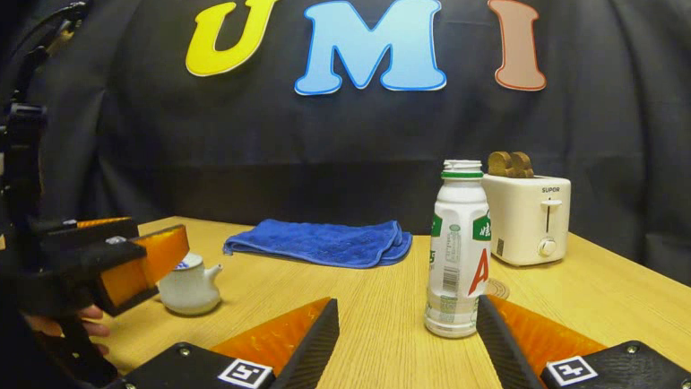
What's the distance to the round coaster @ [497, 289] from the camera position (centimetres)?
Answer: 33.6 cm.
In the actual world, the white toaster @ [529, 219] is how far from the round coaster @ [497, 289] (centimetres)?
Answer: 13.4 cm or so.
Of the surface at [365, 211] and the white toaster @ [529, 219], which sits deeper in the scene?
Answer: That's the surface at [365, 211].
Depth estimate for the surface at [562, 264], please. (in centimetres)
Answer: Somewhere near 37.1 cm.
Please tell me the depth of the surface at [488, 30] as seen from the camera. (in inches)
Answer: 20.9 in from the camera.
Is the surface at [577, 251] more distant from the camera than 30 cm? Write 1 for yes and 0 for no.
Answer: 1
